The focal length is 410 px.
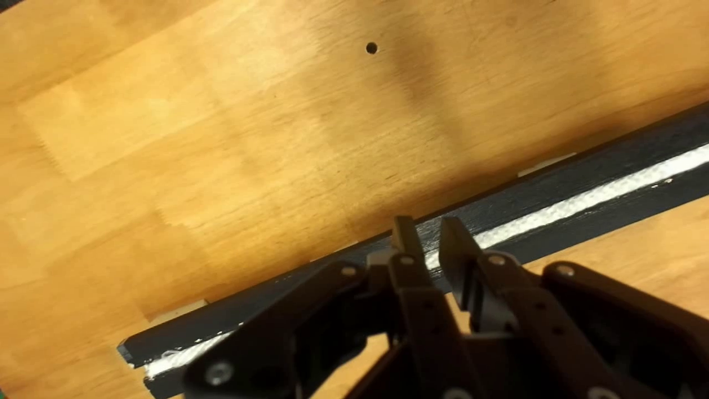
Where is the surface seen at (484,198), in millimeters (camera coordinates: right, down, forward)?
(99, -3, 316)

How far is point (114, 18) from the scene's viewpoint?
0.338 metres

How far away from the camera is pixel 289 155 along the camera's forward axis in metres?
0.368

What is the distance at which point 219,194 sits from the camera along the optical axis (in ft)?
1.249

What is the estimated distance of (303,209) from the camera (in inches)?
15.06

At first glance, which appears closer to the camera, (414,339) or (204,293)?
(414,339)

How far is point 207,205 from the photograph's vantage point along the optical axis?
1.260 feet

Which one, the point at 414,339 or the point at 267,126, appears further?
the point at 267,126

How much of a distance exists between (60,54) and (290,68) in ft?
0.646

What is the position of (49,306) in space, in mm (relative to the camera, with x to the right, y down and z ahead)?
(-318, 108, 420)

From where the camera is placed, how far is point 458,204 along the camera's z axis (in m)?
0.324

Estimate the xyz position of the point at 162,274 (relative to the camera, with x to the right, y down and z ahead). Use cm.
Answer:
(-19.4, 7.2, 40.6)

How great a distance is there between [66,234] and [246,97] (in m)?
0.228

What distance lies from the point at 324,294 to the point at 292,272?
0.241m

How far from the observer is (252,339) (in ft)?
0.301

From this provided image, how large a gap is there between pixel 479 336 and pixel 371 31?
29.5 cm

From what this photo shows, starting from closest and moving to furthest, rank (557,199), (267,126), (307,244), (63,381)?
(557,199) < (267,126) < (307,244) < (63,381)

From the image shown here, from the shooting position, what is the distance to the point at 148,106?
35.9 centimetres

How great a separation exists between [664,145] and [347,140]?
0.243 m

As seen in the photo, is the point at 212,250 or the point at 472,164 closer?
the point at 472,164

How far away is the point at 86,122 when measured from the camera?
36.4 cm

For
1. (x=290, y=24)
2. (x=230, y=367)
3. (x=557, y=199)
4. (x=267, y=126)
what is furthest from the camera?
(x=267, y=126)

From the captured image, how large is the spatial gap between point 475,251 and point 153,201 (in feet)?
1.114
